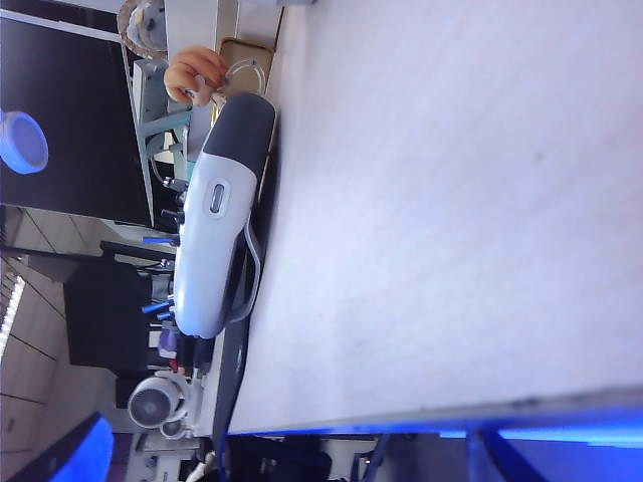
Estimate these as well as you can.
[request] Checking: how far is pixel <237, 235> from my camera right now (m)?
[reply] around 0.300 m
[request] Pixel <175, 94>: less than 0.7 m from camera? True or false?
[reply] true
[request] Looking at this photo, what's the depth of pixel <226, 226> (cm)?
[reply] around 29.3 cm
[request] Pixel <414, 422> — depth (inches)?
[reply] around 2.8 in
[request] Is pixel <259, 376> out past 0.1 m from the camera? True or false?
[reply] true
